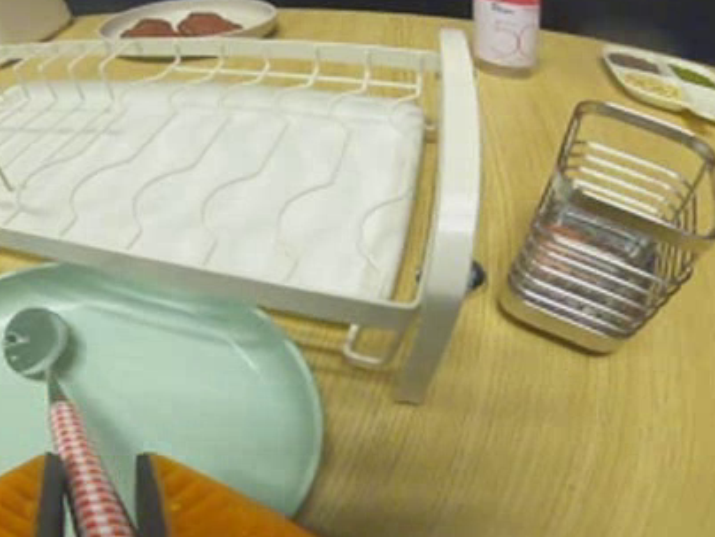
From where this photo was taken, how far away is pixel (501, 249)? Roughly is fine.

roughly 0.30 metres

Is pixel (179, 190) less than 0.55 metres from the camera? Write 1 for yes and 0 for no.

1

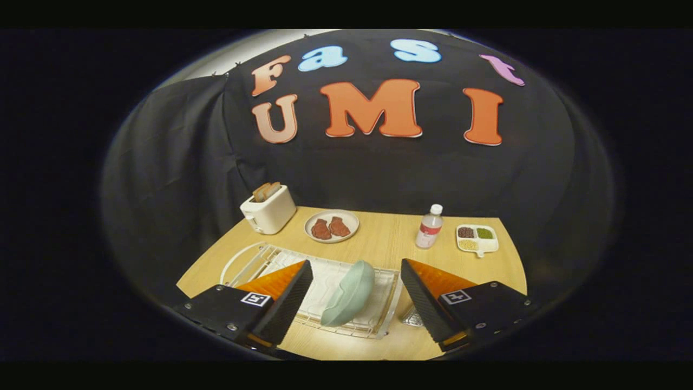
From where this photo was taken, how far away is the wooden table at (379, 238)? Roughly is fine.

roughly 0.54 metres

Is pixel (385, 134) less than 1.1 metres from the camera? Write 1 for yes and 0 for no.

1

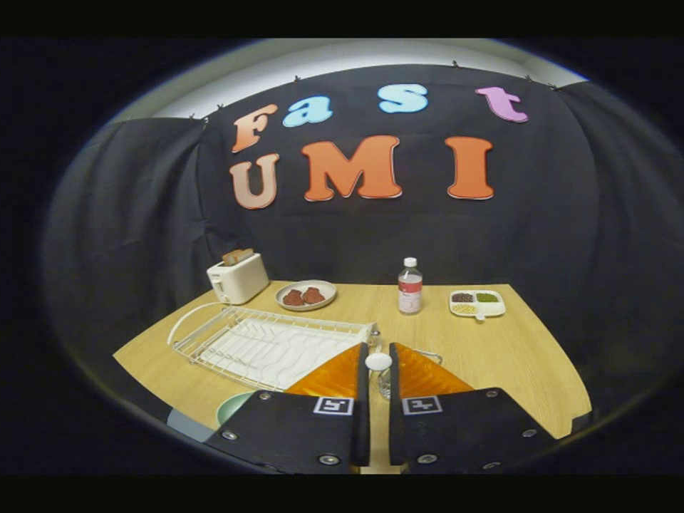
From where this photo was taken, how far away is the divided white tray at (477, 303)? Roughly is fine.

roughly 0.53 metres

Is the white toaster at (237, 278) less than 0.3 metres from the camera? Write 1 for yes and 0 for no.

0

